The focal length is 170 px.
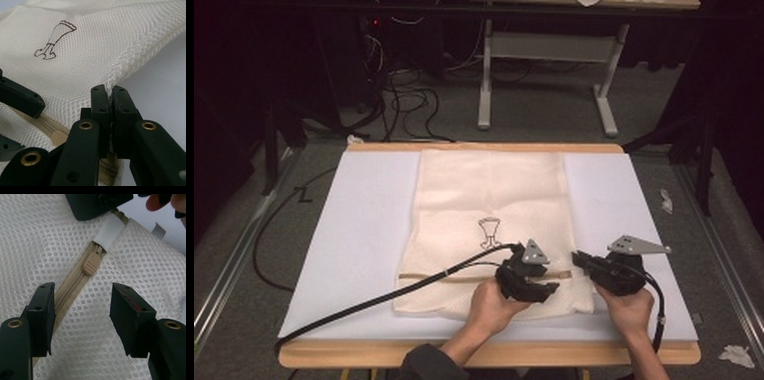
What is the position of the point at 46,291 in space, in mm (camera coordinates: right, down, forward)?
(-24, 2, 85)

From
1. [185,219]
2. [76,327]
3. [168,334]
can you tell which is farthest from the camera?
[185,219]

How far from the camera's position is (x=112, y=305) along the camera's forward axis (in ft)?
0.320

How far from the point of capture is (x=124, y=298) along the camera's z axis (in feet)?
0.278

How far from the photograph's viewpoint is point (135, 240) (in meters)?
0.143

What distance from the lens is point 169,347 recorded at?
58mm

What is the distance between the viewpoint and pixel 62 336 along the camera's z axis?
110 millimetres

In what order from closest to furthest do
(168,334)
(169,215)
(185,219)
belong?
(168,334)
(185,219)
(169,215)

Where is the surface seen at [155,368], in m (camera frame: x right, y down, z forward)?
(0.023, 0.031, 0.068)

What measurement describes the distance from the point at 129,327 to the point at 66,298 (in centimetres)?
4.9

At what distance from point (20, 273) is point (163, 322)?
10.2 cm

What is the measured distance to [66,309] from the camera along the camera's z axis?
110 mm

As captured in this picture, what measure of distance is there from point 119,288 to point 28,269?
0.240ft

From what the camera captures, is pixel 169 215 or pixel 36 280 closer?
pixel 36 280

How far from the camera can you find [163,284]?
129 mm

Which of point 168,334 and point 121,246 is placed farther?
point 121,246

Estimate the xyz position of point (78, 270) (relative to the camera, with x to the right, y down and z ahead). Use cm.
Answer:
(-1.1, -1.2, 12.8)

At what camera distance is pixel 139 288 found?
0.124 metres

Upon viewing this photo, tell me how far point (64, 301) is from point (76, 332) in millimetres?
21

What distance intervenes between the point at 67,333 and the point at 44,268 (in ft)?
0.161

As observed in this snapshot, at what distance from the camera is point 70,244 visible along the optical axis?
13.0cm

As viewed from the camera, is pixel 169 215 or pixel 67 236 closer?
pixel 67 236

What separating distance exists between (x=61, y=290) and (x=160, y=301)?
2.73 inches
